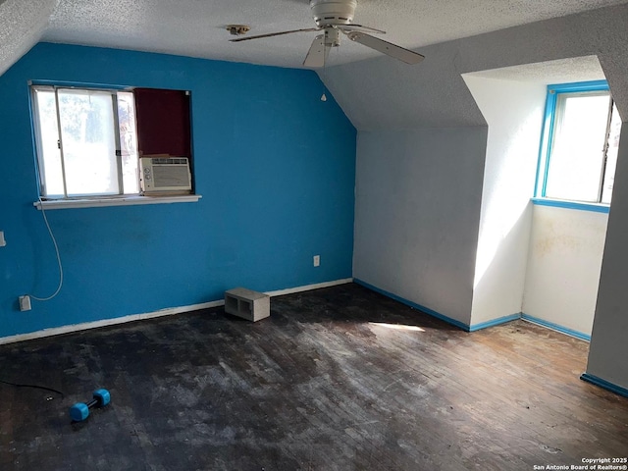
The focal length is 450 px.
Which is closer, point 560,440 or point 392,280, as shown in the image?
point 560,440

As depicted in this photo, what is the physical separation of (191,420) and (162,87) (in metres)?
2.52

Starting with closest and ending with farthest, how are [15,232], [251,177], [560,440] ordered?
[560,440] < [15,232] < [251,177]

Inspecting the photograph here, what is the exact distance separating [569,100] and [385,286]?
2.25 metres

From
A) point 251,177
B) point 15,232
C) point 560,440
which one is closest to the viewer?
point 560,440

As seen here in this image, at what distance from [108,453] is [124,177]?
2.18 metres

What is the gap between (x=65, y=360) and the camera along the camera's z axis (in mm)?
3074

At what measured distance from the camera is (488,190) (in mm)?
3498

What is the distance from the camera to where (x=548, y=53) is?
255 centimetres

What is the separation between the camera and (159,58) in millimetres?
3529

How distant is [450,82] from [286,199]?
1825 mm

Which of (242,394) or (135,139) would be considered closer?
(242,394)

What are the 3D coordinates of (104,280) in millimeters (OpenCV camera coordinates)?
(-1661, 354, 3582)

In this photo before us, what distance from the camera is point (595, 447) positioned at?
2.26 m

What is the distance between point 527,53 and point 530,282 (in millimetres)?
2014

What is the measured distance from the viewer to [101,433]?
2348mm

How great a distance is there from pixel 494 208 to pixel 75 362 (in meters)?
3.26

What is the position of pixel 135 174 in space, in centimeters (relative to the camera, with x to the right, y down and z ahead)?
(-146, -50, 371)

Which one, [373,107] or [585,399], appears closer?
[585,399]

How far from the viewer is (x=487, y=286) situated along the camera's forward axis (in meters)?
3.69

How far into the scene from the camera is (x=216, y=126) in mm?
3848

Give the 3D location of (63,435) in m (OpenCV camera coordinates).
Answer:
(-1.29, 1.02, 2.32)

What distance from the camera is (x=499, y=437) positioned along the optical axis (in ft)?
7.69
